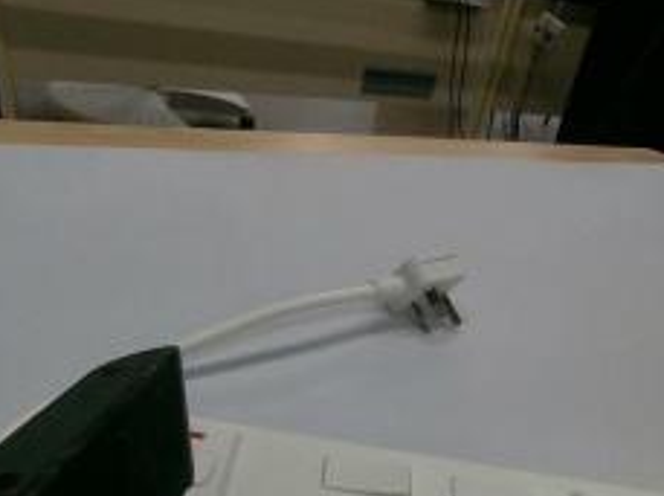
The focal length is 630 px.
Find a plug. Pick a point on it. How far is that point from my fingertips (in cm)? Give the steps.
Where the fingertips would meet: at (454, 375), depth ≈ 11.4 cm
Plug: at (416, 288), depth ≈ 31.5 cm
Ahead = object depth - fingertip depth = 31.5 - 11.4 = 20.1 cm
Right of the fingertips ≈ -0.2 cm
Down from the fingertips ≈ -3.0 cm
Distance = sqrt(ahead^2 + right^2 + down^2) = sqrt(20.1^2 + (-0.2)^2 + (-3.0)^2) = 20.3 cm
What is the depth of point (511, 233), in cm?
45.6
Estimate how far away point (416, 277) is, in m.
0.313
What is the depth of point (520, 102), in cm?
175.1
